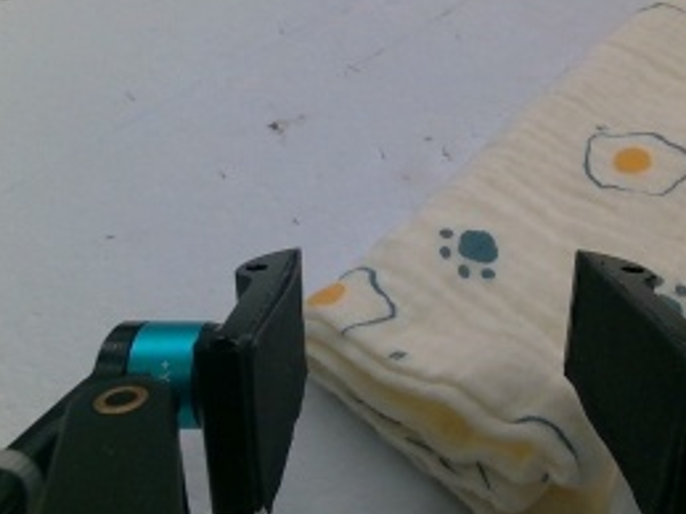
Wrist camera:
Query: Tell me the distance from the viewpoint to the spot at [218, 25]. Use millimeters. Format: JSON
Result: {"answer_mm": 241}
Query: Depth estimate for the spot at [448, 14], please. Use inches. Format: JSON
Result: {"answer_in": 9.5}
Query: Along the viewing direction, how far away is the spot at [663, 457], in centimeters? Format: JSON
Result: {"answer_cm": 6.9}
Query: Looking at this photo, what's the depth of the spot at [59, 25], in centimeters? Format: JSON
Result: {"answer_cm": 24.7}
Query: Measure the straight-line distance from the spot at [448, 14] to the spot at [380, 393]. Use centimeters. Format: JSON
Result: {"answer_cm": 18.0}
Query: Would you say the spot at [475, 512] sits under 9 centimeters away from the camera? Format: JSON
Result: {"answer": false}
